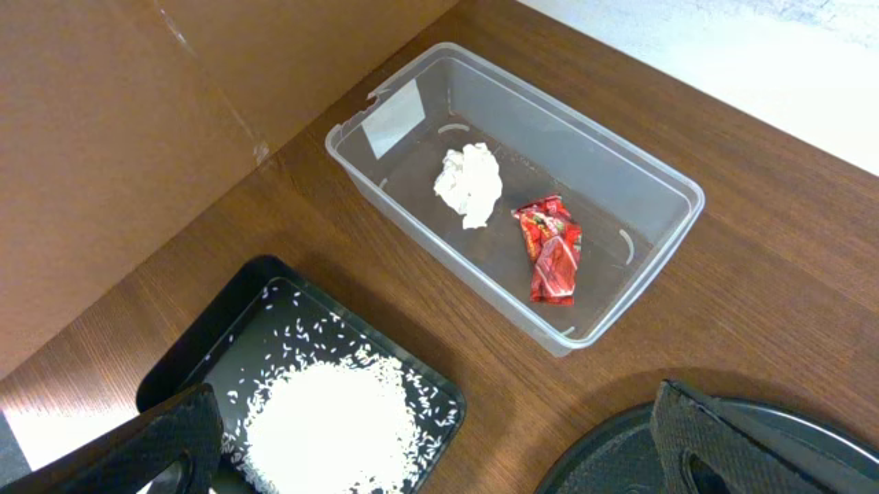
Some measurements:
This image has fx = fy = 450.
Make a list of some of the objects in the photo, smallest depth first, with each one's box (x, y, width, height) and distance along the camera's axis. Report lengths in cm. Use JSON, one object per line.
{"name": "round black plate", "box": [536, 399, 343, 95], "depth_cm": 37.3}
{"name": "white rice", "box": [239, 347, 185, 147], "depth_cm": 40.8}
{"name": "brown cardboard box", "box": [0, 0, 455, 377], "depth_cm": 40.8}
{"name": "red snack wrapper", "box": [512, 195, 70, 111], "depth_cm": 43.7}
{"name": "clear plastic bin", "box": [326, 43, 379, 314], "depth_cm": 44.8}
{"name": "black tray", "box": [136, 255, 330, 239], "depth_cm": 46.7}

